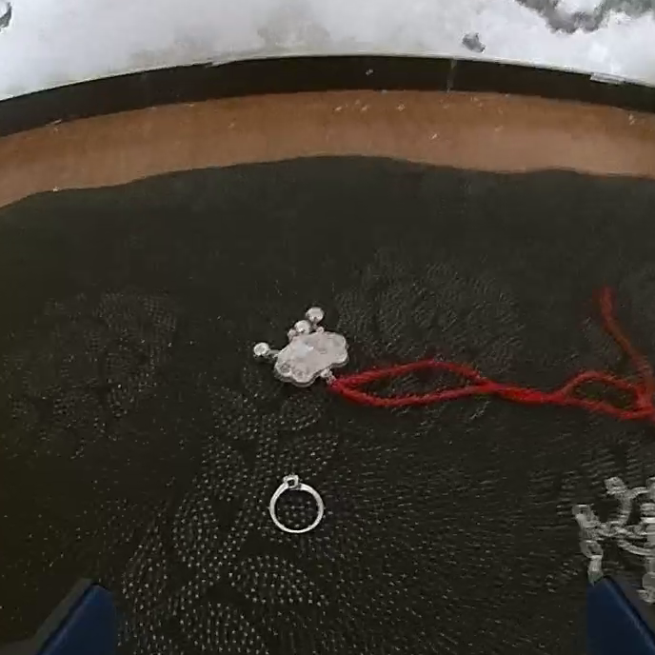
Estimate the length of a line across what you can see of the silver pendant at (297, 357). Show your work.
Real size ~ 3.3 cm
Opposite edges: (274, 374), (335, 332)
Size in pixels = sqrt((335 - 274)**2 + (374 - 332)**2) = 74 px
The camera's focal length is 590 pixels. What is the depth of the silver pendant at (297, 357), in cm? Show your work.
Depth = focal length * real size / size in pixels = 590 * 3.3 / 74 = 26.3 cm
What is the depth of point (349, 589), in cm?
19.4
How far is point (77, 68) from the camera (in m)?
1.146
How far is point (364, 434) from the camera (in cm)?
23.1
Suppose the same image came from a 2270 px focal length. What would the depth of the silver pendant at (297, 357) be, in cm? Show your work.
Depth = focal length * real size / size in pixels = 2270 * 3.3 / 74 = 101.2 cm
